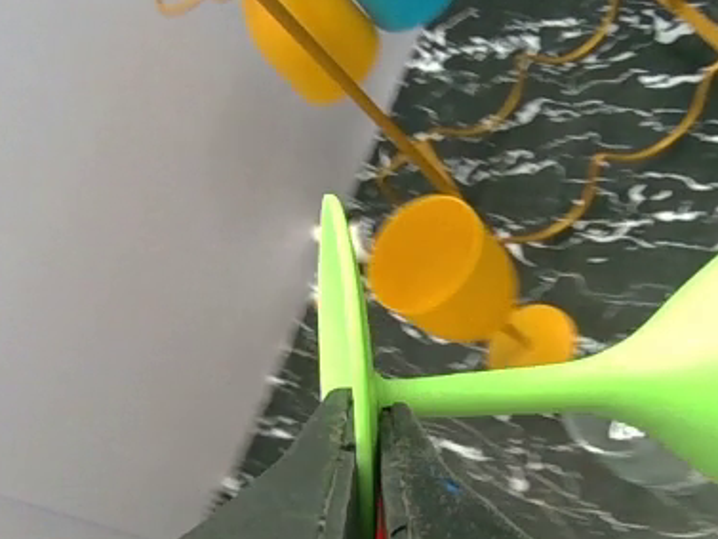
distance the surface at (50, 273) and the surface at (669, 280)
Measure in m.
The distance is about 0.465 metres.
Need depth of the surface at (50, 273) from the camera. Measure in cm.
63.6 centimetres, roughly.
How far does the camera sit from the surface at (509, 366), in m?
I'd estimate 0.645 metres.
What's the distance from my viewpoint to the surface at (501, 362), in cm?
About 65.0 centimetres from the camera.
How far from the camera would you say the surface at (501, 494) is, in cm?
Roughly 60.0 centimetres from the viewpoint.
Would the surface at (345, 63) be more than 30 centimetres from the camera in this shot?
yes
